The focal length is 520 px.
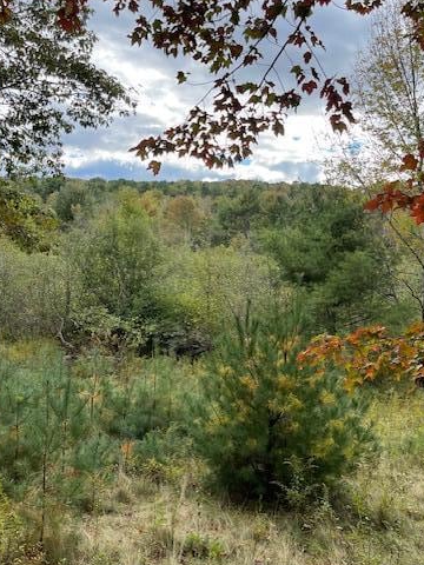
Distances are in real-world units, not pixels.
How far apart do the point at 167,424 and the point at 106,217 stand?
15.3 meters

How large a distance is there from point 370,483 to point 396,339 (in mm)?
2648

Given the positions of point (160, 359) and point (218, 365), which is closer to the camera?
point (218, 365)

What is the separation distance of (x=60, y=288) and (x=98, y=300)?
1.45 metres

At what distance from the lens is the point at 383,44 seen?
11.8 m

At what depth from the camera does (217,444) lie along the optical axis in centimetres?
470

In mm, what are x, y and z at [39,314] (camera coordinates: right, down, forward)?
(-6474, 1221, 19399)

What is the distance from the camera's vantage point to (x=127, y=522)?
4256mm

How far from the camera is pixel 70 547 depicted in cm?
358

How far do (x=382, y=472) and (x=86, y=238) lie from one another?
16538mm

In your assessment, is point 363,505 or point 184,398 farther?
point 184,398

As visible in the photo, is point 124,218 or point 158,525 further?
point 124,218

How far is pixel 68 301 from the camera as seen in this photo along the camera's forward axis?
1922 cm

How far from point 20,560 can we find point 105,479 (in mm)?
1388

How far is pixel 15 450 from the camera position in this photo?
443cm

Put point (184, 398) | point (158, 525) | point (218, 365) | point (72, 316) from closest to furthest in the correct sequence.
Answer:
point (158, 525) < point (218, 365) < point (184, 398) < point (72, 316)

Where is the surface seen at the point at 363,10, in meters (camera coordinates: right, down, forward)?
(0.93, -1.67, 3.21)

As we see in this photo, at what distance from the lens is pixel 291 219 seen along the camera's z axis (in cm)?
1584

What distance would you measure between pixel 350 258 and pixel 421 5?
10.2 metres

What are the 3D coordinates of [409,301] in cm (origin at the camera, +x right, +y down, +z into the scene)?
(505, 50, 1325)

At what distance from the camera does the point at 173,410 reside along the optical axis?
6.89m

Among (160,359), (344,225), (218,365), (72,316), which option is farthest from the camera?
(72,316)

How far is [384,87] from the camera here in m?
11.8
